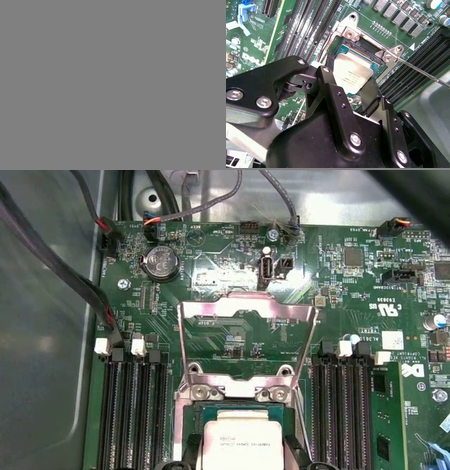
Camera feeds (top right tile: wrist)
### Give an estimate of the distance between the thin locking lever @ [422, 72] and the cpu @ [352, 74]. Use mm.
approx 63 mm

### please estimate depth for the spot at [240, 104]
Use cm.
The camera is 5.7 cm from the spot at [240, 104].

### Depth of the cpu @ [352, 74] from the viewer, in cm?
Somewhere near 14.6 cm.

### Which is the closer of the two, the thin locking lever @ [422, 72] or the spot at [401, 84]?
The thin locking lever @ [422, 72] is closer.

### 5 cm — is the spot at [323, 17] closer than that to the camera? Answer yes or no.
no

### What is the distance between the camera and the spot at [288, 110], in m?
0.209 m or so.

